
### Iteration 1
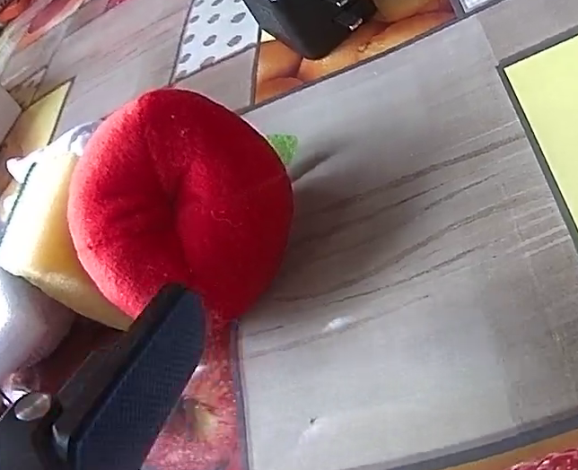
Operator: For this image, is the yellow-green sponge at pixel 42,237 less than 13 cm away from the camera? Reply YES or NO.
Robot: NO

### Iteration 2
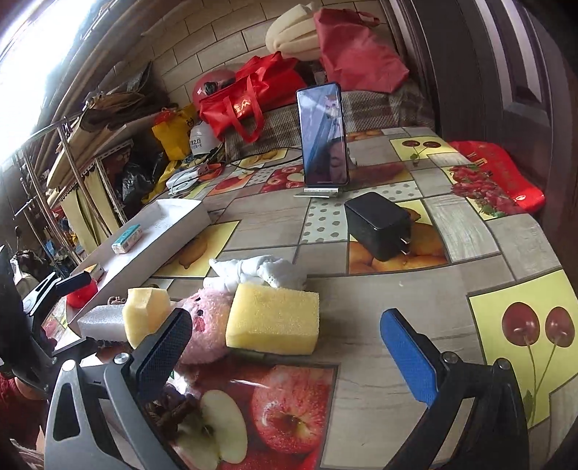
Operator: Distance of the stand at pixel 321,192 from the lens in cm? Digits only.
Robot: 31
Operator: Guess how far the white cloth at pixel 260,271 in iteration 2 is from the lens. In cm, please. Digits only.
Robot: 17
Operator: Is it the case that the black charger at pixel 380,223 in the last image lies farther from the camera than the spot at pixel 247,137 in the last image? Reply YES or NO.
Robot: NO
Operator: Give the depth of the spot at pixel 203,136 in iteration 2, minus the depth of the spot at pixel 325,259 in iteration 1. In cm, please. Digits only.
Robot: 70
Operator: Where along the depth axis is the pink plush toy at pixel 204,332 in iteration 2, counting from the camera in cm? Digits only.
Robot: 14
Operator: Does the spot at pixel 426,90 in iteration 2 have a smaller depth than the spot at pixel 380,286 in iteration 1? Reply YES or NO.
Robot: NO
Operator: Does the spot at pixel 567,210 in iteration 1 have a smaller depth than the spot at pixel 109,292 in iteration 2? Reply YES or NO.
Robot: YES
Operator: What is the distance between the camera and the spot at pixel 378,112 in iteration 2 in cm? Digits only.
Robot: 55
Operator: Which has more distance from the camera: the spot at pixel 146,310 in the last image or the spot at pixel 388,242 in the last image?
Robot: spot at pixel 388,242 in the last image
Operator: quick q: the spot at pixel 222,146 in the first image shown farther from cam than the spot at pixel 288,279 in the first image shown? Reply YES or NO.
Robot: NO
